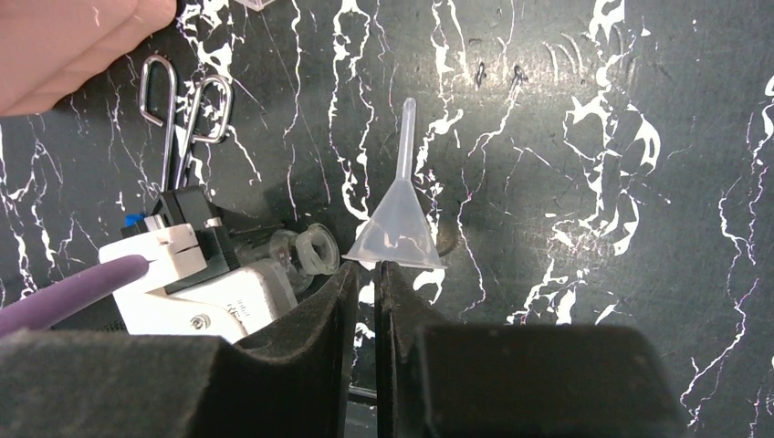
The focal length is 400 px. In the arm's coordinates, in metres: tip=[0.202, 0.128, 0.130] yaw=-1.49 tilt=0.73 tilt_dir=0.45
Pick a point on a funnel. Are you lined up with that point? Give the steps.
Funnel: at (396, 239)
Spot straight below the gripper: (424, 215)
Error right in the image ~ -0.020 m
Error up in the image ~ -0.018 m
Image right, in the arm's axes = (cos(yaw), sin(yaw)) = (cos(-1.49), sin(-1.49)) = (0.081, -0.997)
Image up, in the arm's axes = (-sin(yaw), cos(yaw)) = (0.997, 0.081)
Move = error right * image right + error up * image up = -0.020 * (0.081, -0.997) + (-0.018) * (0.997, 0.081) = (-0.020, 0.018) m
New position = tip + move = (0.202, 0.128) + (-0.020, 0.018) = (0.182, 0.146) m
Length of the move = sqrt((-0.020)**2 + 0.018**2) = 0.027 m
Lined up (within 0.02 m)? 0.027 >= 0.02, so no
